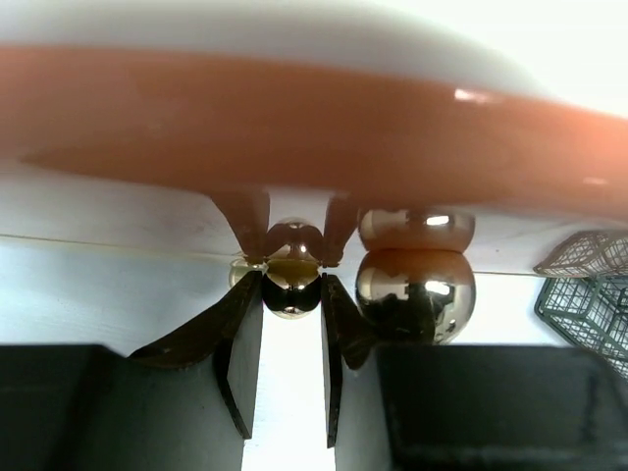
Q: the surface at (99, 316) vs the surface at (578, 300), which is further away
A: The surface at (578, 300).
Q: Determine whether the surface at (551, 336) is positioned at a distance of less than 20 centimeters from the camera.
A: No.
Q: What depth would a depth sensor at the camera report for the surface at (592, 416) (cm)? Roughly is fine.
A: 3 centimeters.
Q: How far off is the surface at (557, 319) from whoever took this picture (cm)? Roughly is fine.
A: 37 centimeters.
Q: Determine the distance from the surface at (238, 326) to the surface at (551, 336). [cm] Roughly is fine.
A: 39 centimeters.
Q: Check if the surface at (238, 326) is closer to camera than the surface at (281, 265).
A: Yes.
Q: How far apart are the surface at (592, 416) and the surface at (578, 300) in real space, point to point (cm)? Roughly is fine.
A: 44 centimeters.
